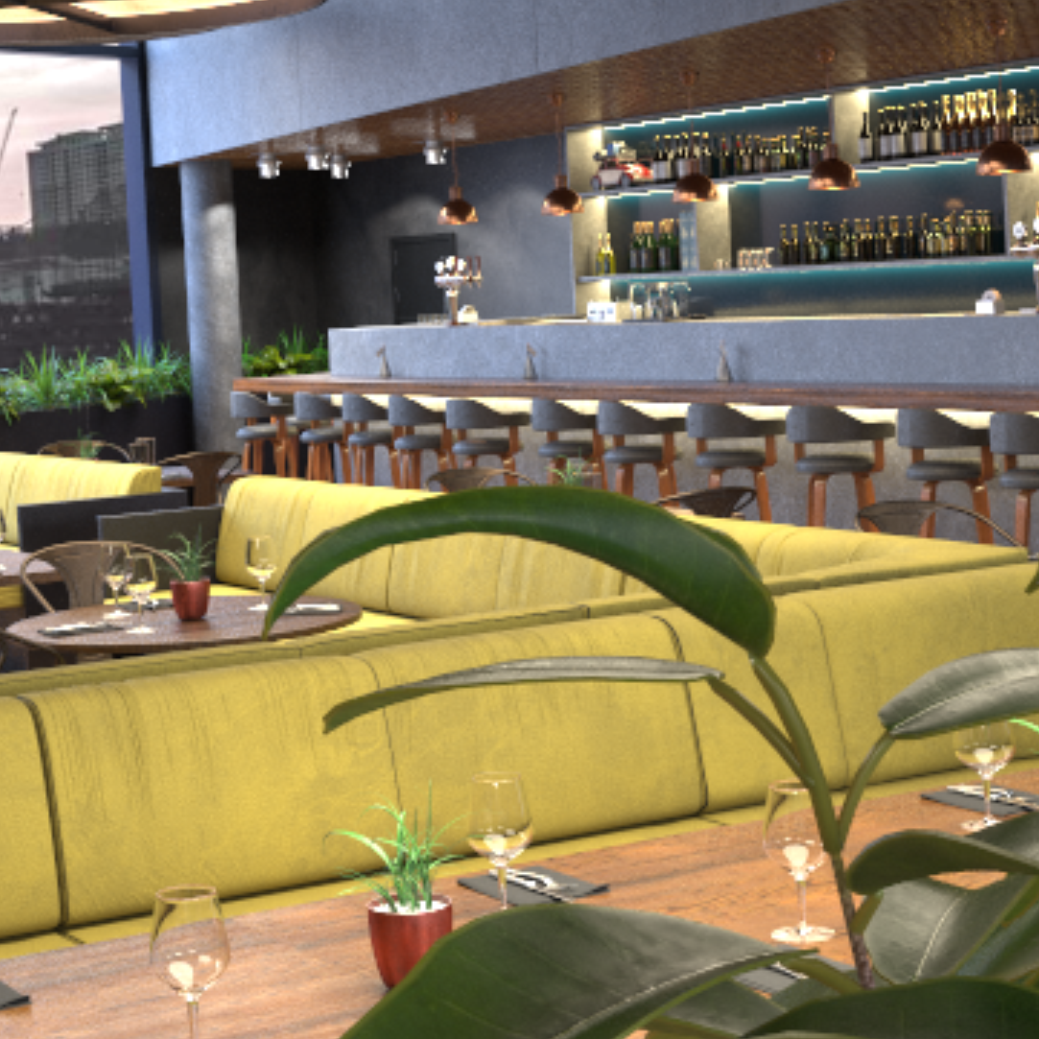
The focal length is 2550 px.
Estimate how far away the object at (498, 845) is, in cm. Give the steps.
Endpoints: (505, 773), (505, 907)
Actual size ≈ 19.3 cm
Size in pixels = 907 - 773 = 134 px
Depth = focal length · actual size / size in pixels = 2550 · 19.3 / 134 = 367.3 cm
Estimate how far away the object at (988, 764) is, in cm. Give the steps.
Endpoints: (961, 730), (990, 824)
Actual size ≈ 15.7 cm
Size in pixels = √((990 - 961)² + (824 - 730)²) = 98 px
Depth = focal length · actual size / size in pixels = 2550 · 15.7 / 98 = 408.5 cm
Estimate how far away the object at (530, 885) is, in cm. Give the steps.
Endpoints: (474, 892), (600, 884)
Actual size ≈ 18.8 cm
Size in pixels = √((600 - 474)² + (892 - 884)²) = 126 px
Depth = focal length · actual size / size in pixels = 2550 · 18.8 / 126 = 380.5 cm
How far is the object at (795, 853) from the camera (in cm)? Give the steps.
Endpoints: (787, 781), (803, 946)
Actual size ≈ 22.7 cm
Size in pixels = √((803 - 787)² + (946 - 781)²) = 166 px
Depth = focal length · actual size / size in pixels = 2550 · 22.7 / 166 = 348.7 cm
